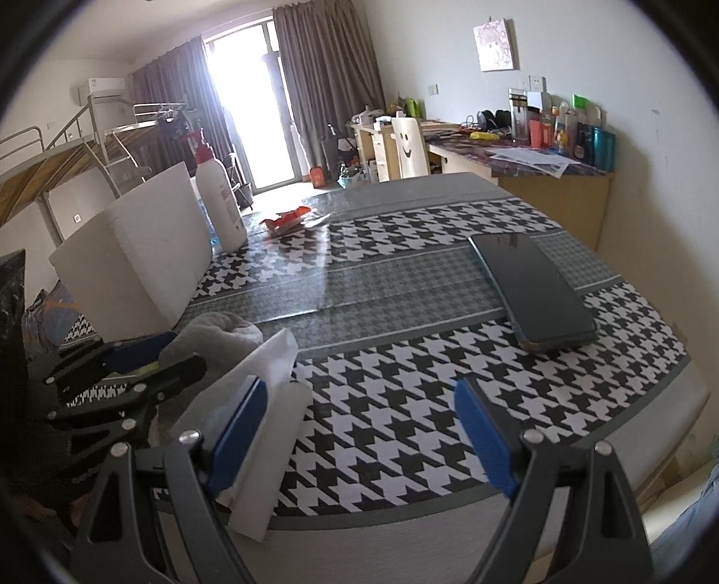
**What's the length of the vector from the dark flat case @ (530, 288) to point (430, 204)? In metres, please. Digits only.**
0.240

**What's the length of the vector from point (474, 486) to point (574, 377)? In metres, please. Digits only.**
0.106

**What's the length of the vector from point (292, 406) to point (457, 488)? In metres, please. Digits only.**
0.111

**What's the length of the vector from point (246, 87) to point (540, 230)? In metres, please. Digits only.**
4.036

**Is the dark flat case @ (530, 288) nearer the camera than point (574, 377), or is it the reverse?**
point (574, 377)

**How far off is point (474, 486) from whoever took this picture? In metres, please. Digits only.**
0.115

